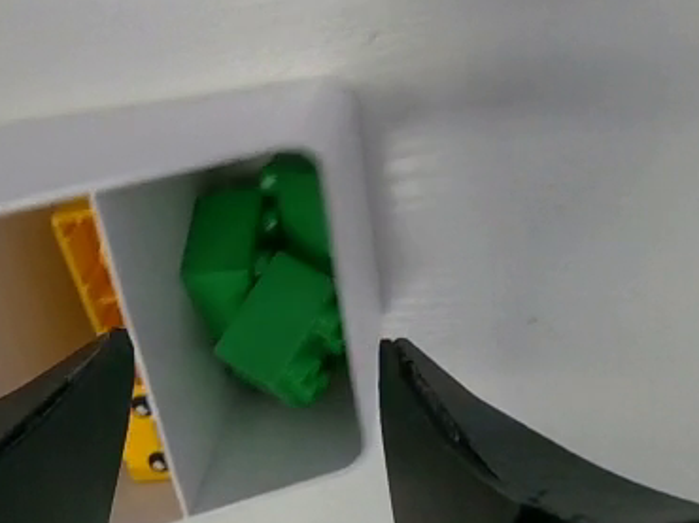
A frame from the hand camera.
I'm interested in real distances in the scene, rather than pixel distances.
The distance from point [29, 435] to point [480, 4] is seven inches.
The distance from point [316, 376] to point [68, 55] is five inches.
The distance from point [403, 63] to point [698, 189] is four inches.
